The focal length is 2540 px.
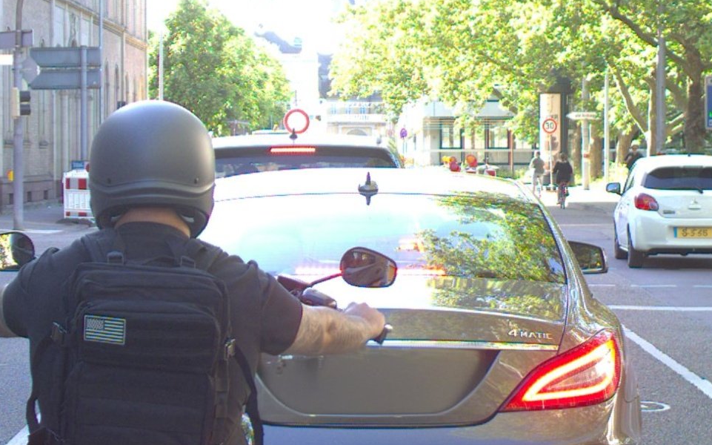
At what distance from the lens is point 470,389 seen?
26.2ft

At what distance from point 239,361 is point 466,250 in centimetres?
363

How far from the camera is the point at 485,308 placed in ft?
26.5

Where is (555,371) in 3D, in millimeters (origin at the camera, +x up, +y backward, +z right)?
(-468, -8045, 631)

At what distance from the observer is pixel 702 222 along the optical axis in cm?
3198

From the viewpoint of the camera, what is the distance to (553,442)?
7.96m

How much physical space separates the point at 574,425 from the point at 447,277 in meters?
0.71

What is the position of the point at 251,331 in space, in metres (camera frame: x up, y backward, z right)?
(-0.21, -5.00, -0.21)

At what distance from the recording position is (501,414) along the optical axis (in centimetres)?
801

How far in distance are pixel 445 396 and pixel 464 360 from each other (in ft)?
0.42

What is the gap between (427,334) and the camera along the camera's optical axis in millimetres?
7935

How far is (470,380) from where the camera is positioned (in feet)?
26.3

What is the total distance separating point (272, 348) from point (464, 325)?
10.0 ft

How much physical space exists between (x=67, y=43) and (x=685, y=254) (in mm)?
34383

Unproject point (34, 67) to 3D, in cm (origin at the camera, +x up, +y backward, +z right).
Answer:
(386, -6348, -803)

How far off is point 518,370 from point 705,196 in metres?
24.3

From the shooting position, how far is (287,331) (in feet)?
16.7

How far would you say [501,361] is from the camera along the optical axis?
26.5ft
